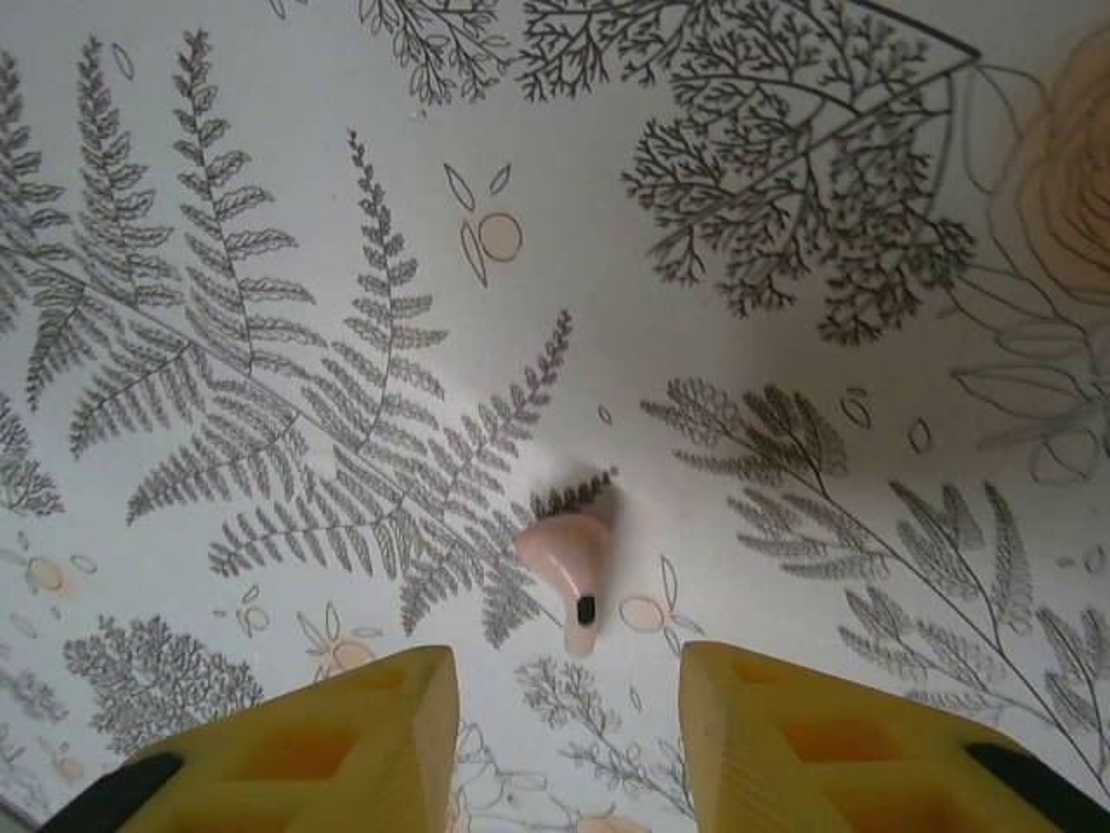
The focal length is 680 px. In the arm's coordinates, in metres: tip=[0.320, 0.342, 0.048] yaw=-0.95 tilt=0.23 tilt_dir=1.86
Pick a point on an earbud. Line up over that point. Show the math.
Earbud: at (571, 564)
Spot straight below the gripper: (597, 574)
Offset right in the picture ~ -0.005 m
Offset up in the picture ~ 0.002 m
Picture right, in the arm's axes = (cos(yaw), sin(yaw)) = (cos(-0.95), sin(-0.95)) = (0.582, -0.813)
Picture up, in the arm's axes = (-sin(yaw), cos(yaw)) = (0.813, 0.582)
Move = offset right * picture right + offset up * picture up = -0.005 * (0.582, -0.813) + 0.002 * (0.813, 0.582) = (-0.001, 0.005) m
New position = tip + move = (0.320, 0.342) + (-0.001, 0.005) = (0.319, 0.347) m
Distance to move = sqrt((-0.001)**2 + 0.005**2) = 0.005 m
Already lined up (within 0.02 m)? 0.005 < 0.02, so yes
